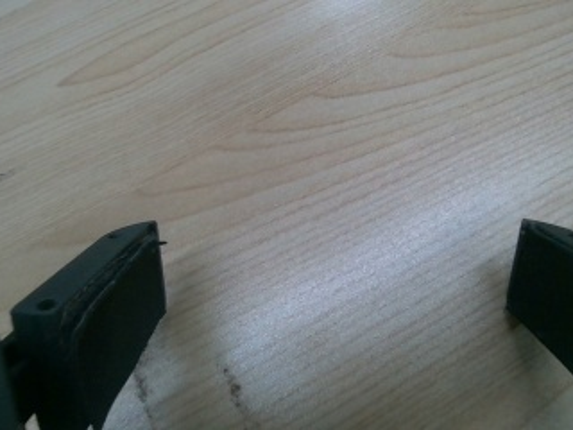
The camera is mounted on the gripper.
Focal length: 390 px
depth of the spot at pixel (527, 361):
9 cm
depth of the spot at pixel (262, 373):
10 cm
depth of the spot at pixel (176, 117):
13 cm
depth of the spot at pixel (217, 18):
14 cm
depth of the spot at pixel (339, 373):
9 cm
